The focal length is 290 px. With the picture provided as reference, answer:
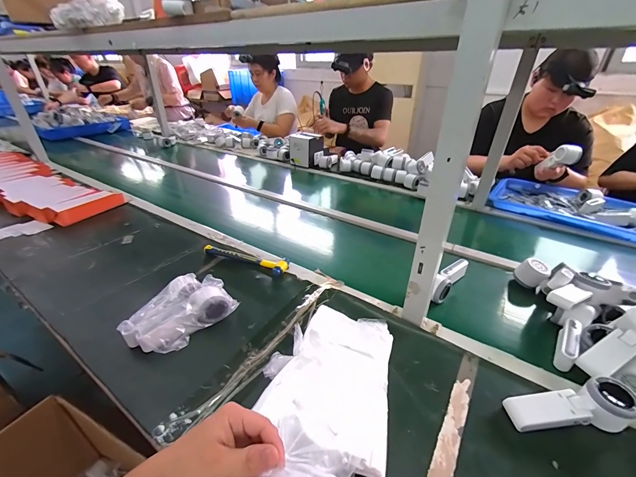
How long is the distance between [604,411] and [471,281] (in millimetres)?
388

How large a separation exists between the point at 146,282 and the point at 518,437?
30.73 inches

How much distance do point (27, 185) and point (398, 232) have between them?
54.44 inches

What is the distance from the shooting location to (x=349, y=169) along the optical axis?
140.8 cm

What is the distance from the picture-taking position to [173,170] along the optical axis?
1517 millimetres

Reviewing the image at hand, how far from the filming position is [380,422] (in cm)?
39.9

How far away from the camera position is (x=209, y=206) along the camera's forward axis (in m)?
1.701

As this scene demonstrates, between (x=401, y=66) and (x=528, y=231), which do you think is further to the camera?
(x=401, y=66)

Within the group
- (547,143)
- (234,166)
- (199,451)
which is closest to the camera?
(199,451)

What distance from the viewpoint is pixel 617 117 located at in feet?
6.410

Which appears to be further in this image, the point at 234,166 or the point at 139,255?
the point at 234,166

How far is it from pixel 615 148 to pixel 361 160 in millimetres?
1789

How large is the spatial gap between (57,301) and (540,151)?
1.576 metres

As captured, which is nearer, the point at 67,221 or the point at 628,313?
the point at 628,313

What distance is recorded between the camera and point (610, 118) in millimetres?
1968

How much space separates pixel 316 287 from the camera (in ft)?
2.248

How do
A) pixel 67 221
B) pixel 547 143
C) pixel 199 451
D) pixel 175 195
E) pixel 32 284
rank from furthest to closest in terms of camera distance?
pixel 175 195 → pixel 547 143 → pixel 67 221 → pixel 32 284 → pixel 199 451

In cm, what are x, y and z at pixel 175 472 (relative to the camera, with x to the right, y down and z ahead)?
(-13.5, 22.1, 27.5)

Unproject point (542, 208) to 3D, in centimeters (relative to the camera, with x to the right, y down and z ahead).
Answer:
(79.2, -10.6, 102.7)

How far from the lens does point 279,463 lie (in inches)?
10.78

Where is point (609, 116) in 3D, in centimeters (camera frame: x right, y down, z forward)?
(197.8, -83.0, 197.6)

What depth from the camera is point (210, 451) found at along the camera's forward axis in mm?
274

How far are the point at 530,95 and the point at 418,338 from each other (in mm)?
1294
